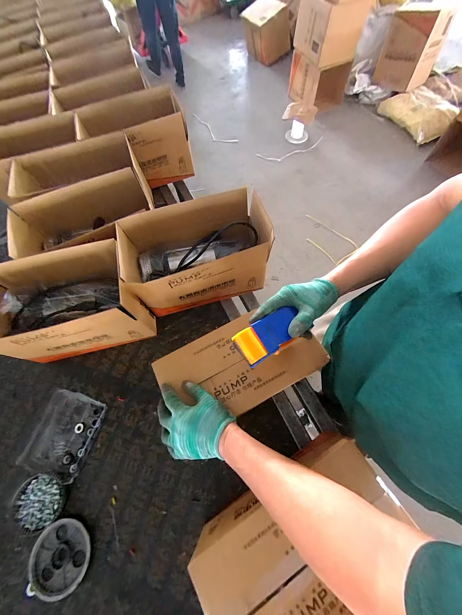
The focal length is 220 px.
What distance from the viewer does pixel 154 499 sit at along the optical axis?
1.644 feet

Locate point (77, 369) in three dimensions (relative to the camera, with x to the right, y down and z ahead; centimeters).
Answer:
(-43.0, 17.2, 62.6)

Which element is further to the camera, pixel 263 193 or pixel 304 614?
pixel 263 193

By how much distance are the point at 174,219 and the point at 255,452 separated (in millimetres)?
542

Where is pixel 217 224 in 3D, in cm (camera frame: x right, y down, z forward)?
(-3.9, -23.4, 63.0)

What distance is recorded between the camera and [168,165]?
2.698 feet

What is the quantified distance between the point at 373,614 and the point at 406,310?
28.4 centimetres

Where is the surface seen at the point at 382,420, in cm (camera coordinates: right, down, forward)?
(18.4, 13.7, 27.2)

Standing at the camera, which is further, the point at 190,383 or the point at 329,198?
the point at 329,198

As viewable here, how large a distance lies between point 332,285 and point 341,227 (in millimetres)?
1533

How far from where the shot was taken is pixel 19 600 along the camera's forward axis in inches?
17.63

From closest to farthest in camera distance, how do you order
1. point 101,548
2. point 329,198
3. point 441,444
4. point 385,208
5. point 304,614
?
point 441,444 < point 304,614 < point 101,548 < point 385,208 < point 329,198

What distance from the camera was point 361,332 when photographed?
0.328 m

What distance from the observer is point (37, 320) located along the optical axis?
1.840 feet

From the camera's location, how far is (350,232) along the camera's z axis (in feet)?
5.361

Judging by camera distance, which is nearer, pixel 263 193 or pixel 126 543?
pixel 126 543

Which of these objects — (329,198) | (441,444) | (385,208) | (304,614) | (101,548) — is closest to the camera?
(441,444)

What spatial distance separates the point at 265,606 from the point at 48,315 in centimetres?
68.9

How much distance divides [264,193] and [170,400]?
193.6cm

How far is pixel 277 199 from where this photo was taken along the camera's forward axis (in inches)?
75.77

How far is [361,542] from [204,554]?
26.7 cm

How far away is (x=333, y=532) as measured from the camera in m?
0.243

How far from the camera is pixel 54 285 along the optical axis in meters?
0.574
